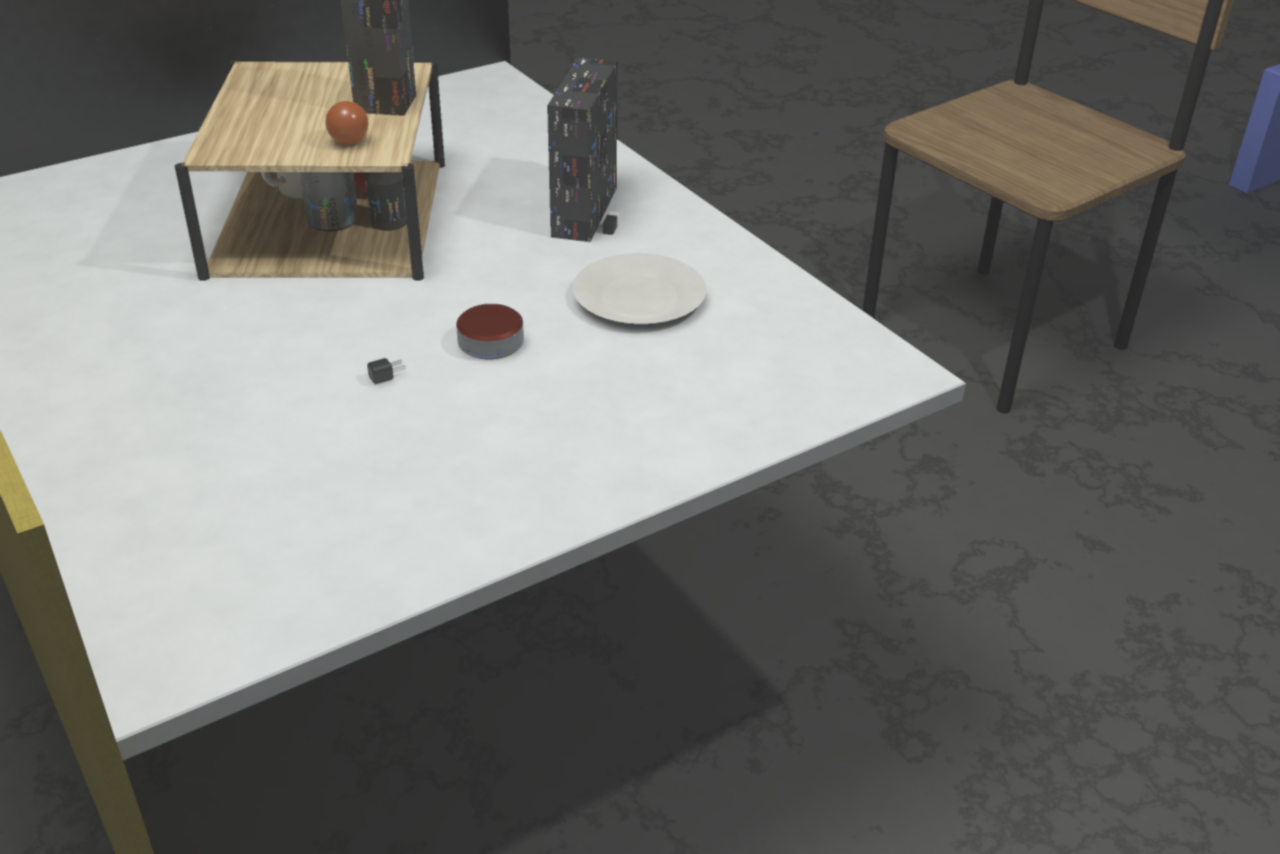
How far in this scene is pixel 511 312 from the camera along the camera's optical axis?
1.74 metres

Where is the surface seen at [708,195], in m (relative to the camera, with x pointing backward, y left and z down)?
(-3.408, -0.172, -0.581)

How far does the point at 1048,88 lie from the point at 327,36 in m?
2.45

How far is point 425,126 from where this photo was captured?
224.8 cm

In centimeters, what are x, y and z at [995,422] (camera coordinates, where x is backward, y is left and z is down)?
(-267.4, -70.0, -0.9)

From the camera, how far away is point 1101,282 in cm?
310.5

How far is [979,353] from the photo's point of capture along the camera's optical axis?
2.87m

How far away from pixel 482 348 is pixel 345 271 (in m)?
0.29

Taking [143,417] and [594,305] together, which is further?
[594,305]

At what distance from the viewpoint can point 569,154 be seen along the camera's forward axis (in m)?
1.87

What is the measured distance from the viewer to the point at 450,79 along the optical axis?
2402 millimetres

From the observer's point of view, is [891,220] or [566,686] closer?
[566,686]

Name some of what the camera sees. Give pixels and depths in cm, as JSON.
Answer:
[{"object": "charger", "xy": [383, 370], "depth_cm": 165.6}, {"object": "plug", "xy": [610, 223], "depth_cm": 195.9}]

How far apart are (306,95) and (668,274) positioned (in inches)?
22.84

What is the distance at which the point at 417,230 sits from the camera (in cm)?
181.6

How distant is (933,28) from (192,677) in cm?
366.0

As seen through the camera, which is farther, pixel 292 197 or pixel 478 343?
pixel 292 197

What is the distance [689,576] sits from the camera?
7.589 feet
